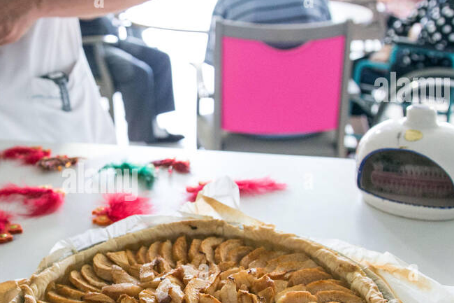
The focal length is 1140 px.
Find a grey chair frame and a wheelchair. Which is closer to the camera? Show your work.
Grey chair frame: at (278, 40), depth ≈ 417.4 cm
Wheelchair: at (453, 87), depth ≈ 472.7 cm
Compare the depths: 417.4 < 472.7
Closer to the camera: grey chair frame
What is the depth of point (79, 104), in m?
3.52
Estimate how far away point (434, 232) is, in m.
2.75
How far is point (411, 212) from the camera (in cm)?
279.6
